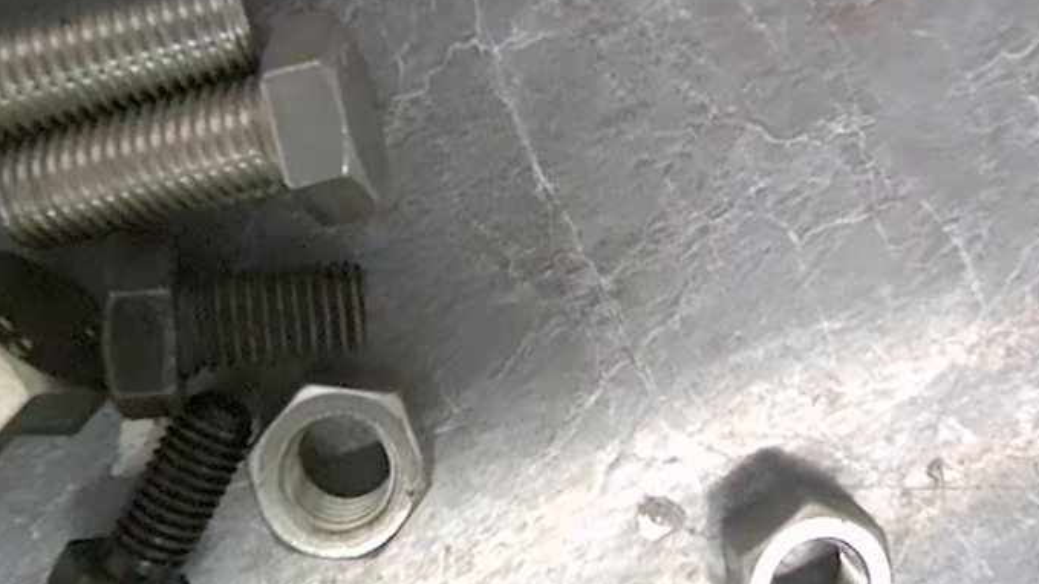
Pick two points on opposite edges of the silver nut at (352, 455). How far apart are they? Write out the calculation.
Physical size ~ 2.5 cm
Edge pixels: (278, 537), (402, 401)
Apparent size = sqrt((402 - 278)**2 + (537 - 401)**2) = 184 px
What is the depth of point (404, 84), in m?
0.152
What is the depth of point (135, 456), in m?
0.153
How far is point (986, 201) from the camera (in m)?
0.167
